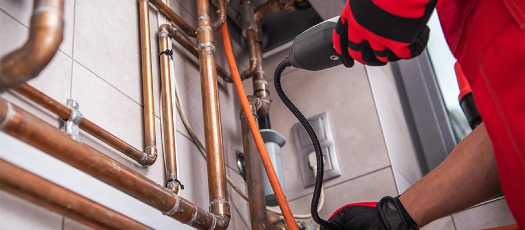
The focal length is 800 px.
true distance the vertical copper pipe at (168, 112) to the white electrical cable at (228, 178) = 0.8 feet.
